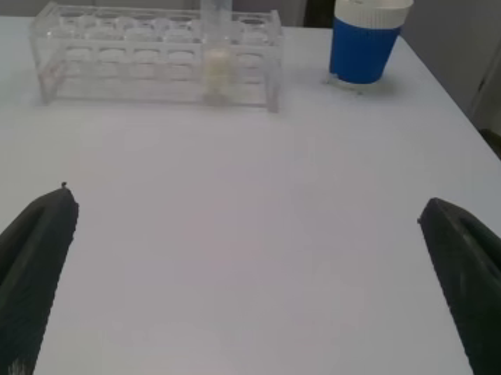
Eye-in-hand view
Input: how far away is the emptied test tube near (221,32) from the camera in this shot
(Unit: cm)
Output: 43 centimeters.
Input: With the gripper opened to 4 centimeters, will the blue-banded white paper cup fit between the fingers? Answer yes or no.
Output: No.
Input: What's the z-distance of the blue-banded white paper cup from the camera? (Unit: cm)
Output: 45 centimeters.
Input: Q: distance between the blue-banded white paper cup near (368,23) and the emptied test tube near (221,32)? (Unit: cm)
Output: 15 centimeters.
